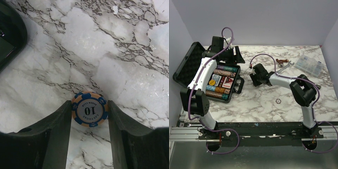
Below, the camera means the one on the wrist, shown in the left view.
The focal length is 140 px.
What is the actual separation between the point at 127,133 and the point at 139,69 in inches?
3.96

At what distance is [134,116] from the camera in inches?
6.03

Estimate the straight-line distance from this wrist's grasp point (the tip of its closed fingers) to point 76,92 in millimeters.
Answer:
20

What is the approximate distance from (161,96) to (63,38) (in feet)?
0.41

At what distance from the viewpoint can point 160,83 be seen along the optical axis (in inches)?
5.65

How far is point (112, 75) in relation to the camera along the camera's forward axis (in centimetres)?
14.8

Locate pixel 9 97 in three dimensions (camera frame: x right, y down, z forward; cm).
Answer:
(-8.6, 1.6, 16.6)

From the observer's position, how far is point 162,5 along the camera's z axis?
13.1 centimetres

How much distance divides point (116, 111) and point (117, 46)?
0.07 metres

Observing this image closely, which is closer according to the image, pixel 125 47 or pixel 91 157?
pixel 125 47

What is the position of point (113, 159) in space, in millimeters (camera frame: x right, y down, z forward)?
(23, 58, 105)

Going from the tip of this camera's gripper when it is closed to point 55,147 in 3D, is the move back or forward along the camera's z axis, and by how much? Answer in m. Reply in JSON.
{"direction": "back", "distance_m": 0.067}

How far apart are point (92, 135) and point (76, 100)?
0.05 meters

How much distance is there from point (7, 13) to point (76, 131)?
0.445ft

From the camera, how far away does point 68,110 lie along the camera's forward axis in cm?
12.0

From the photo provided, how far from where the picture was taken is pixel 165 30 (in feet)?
0.44

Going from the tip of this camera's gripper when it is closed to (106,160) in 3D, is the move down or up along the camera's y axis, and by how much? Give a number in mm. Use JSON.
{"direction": "down", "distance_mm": 73}

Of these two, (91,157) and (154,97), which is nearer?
(154,97)

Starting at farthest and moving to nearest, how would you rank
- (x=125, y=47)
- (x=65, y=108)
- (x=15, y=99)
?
(x=15, y=99) → (x=125, y=47) → (x=65, y=108)

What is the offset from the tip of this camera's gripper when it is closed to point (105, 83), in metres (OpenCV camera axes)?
(0.017, -0.021, 0.002)

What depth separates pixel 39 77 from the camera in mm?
158

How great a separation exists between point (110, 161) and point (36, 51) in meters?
0.15

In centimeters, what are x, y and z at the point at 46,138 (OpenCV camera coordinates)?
(-1.9, 2.6, 6.9)

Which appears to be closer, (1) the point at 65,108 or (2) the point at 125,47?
(1) the point at 65,108

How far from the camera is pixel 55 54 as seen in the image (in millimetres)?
151

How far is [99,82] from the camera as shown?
0.15m

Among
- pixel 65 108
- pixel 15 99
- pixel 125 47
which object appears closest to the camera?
pixel 65 108
